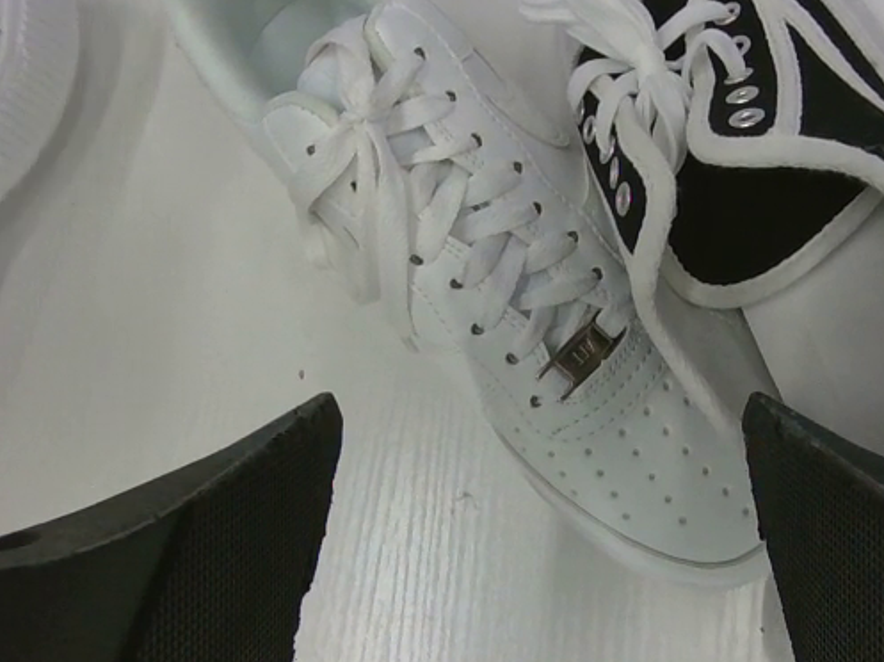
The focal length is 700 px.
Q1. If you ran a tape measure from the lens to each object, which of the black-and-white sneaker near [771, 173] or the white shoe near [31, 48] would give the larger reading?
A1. the white shoe

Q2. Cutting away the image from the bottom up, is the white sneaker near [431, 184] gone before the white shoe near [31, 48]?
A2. yes

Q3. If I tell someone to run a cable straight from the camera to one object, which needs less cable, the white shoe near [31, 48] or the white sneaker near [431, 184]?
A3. the white sneaker

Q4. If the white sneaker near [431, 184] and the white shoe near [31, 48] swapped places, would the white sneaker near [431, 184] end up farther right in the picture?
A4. no

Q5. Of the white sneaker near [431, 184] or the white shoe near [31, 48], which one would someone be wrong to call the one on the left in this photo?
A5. the white sneaker

